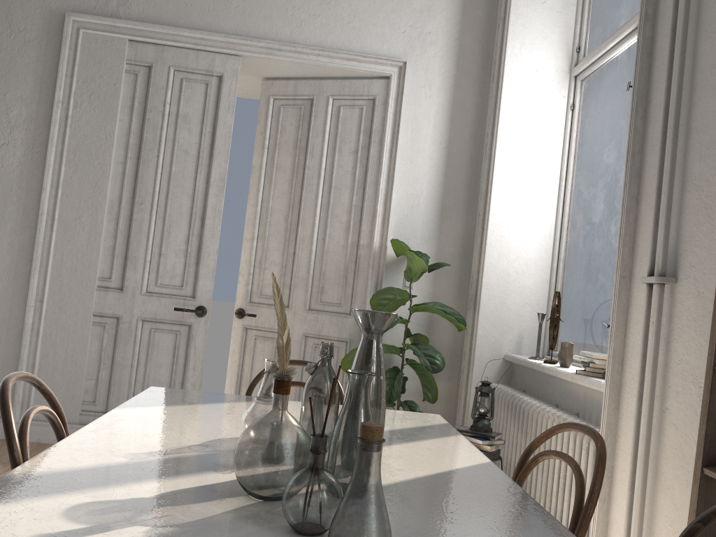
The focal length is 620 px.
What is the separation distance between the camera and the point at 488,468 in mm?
1641

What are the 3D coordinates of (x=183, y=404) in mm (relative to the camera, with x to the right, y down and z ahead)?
(-575, 431, 2043)

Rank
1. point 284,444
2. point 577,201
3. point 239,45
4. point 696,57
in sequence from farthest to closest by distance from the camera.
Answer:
point 239,45 → point 577,201 → point 696,57 → point 284,444

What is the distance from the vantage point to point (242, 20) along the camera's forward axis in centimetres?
440

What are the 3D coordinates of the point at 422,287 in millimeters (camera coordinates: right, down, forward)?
(464, 94, 4444)

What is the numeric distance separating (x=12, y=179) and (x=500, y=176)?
10.9ft

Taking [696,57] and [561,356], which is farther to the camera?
[561,356]

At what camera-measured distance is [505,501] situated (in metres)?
1.37

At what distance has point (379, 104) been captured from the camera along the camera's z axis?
177 inches

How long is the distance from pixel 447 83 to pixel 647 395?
10.0 ft

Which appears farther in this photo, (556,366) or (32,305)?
(32,305)

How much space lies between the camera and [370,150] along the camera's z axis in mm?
4481

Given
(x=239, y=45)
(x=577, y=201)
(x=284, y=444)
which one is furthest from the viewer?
(x=239, y=45)

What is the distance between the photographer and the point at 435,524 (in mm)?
1170

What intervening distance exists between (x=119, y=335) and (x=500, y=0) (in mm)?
3507

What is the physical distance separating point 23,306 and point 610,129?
12.9 feet

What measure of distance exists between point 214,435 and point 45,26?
3809mm

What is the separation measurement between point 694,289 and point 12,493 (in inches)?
71.5

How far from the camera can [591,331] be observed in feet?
11.7

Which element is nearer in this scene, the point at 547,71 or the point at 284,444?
the point at 284,444

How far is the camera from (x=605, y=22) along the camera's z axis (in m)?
3.87

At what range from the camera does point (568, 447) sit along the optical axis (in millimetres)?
2800

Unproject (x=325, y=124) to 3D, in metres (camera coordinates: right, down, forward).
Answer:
(-0.24, -1.11, 4.62)
